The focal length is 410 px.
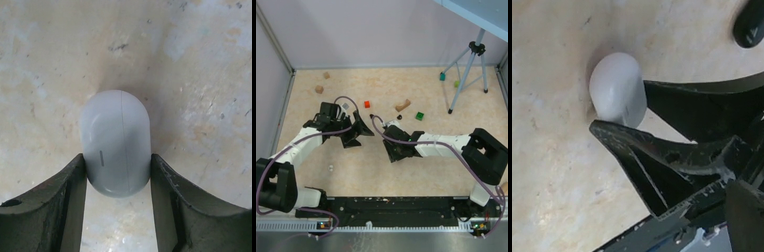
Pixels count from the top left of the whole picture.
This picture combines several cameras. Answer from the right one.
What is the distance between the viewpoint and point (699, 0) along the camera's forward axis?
33.5 cm

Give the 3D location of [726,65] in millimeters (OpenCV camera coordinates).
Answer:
(92, -63, 432)

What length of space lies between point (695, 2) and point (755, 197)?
0.241 meters

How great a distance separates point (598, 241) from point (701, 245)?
0.314 m

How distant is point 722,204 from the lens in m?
0.225

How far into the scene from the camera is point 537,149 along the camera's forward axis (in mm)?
265

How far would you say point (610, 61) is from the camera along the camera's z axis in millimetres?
266

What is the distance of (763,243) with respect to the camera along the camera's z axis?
4.43 inches

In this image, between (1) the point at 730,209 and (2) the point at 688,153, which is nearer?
(1) the point at 730,209

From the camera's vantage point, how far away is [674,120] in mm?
300

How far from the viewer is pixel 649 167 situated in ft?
0.858

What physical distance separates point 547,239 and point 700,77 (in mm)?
207

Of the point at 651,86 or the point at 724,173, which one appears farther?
the point at 651,86

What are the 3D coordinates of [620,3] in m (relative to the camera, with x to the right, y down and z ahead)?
(-0.012, -0.079, 0.264)

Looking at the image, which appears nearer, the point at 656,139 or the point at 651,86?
the point at 656,139

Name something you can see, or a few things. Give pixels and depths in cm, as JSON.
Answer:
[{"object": "black oval earbuds", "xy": [759, 16], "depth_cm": 39.2}]

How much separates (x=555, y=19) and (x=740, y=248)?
16.0 centimetres

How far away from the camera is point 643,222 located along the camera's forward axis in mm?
451
